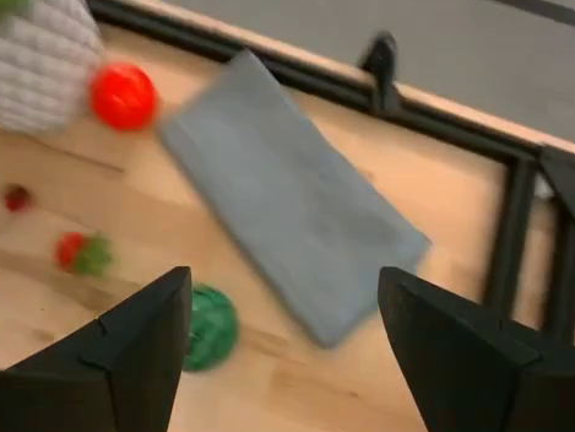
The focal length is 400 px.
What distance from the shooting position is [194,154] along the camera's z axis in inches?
13.45

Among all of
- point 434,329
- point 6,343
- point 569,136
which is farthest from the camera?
point 569,136

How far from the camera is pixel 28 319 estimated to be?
0.30 metres

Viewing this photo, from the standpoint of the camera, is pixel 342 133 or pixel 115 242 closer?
pixel 115 242

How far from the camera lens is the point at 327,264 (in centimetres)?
33.8

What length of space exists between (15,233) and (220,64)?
234 millimetres

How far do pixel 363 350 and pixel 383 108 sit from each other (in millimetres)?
208

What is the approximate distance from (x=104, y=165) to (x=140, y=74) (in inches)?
3.30

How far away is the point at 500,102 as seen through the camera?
4.671ft

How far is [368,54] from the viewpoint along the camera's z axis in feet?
1.27

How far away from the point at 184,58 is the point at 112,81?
0.08 m

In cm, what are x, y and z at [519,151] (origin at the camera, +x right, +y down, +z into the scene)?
(21.0, -5.9, 37.8)

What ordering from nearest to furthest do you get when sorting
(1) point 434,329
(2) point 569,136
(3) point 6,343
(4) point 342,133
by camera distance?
(1) point 434,329 → (3) point 6,343 → (4) point 342,133 → (2) point 569,136

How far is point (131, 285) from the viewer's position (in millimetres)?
320

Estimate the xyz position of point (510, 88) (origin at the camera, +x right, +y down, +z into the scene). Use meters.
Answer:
(0.778, -0.445, 1.446)

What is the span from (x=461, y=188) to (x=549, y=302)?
0.12 metres

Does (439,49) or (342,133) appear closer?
(342,133)

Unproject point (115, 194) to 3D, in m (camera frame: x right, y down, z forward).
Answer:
(-0.148, -0.019, 0.335)

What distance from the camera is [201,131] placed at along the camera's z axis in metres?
0.34

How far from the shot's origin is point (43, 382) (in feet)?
0.13

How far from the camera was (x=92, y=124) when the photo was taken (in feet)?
1.13

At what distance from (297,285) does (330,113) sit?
163 millimetres
